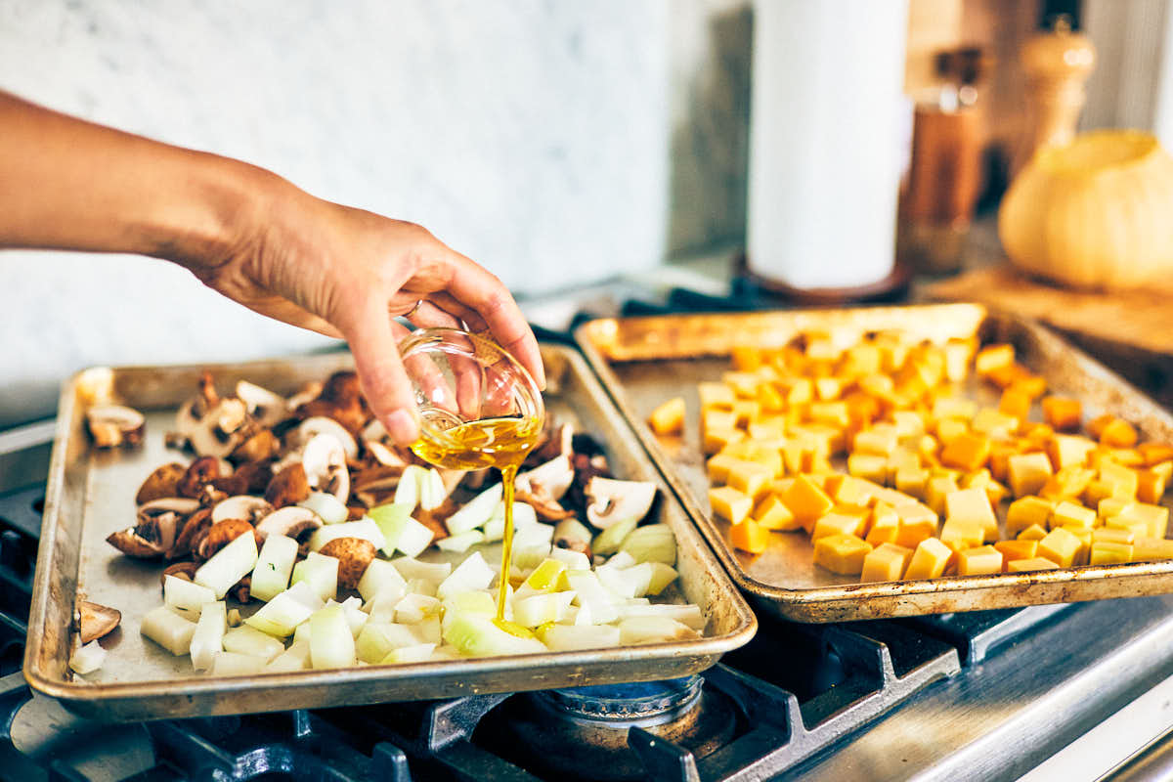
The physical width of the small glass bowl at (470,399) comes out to 0.08 meters.
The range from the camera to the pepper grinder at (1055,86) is 1.23 meters.
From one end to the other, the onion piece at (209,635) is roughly 0.03 meters.
